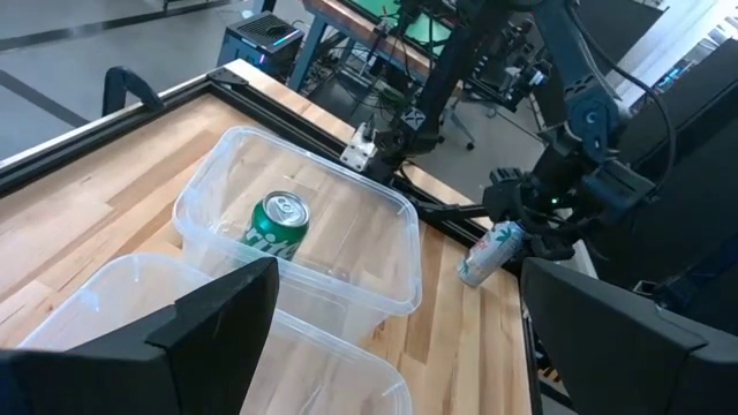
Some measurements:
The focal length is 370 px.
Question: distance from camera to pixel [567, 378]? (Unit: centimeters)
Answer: About 8.7 cm.

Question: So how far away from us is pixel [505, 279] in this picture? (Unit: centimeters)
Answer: About 75.8 cm.

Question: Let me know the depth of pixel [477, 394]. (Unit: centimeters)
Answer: About 52.5 cm.

